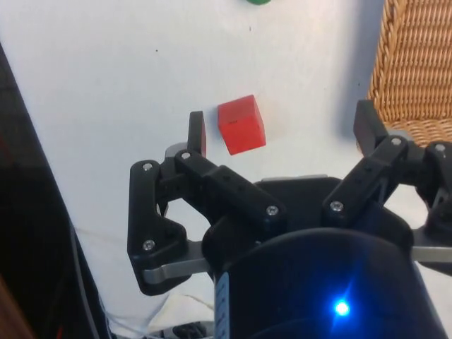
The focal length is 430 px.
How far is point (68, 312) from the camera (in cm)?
118.7
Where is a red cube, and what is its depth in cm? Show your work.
Location: (242, 125)
Opposite edges: (233, 100), (248, 150)
Apparent size = sqrt((248 - 233)^2 + (150 - 100)^2) = 52 px
Real size: about 6.7 cm
Depth = focal length * real size / apparent size = 430 * 6.7 / 52 = 55.4 cm
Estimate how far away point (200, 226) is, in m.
0.709
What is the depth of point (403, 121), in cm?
56.0
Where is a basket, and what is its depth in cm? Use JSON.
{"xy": [412, 78], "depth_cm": 52.0}
